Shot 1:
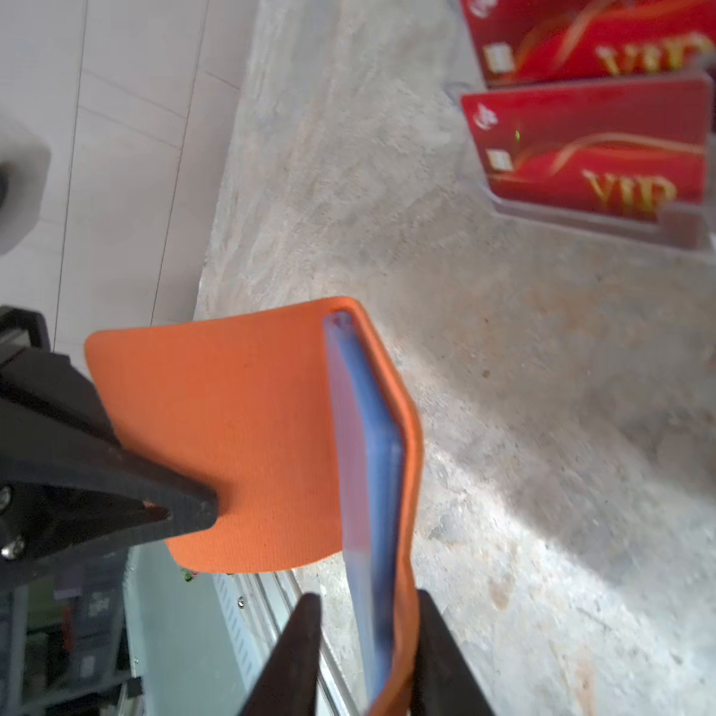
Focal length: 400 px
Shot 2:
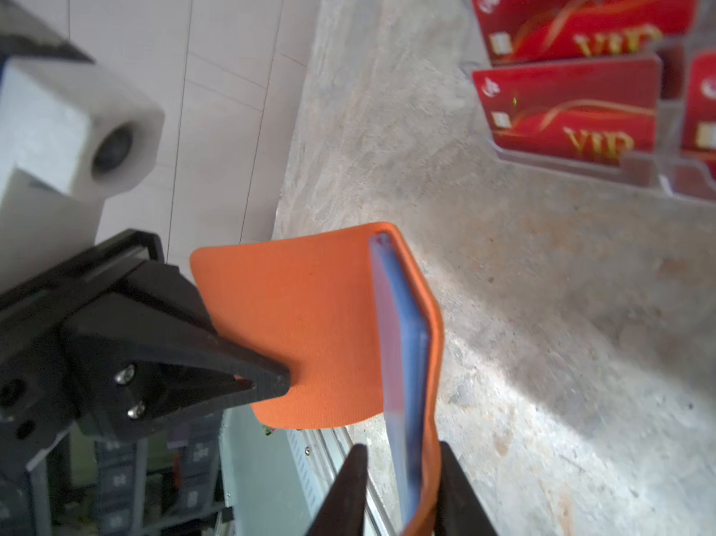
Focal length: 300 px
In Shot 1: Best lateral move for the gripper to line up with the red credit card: right.
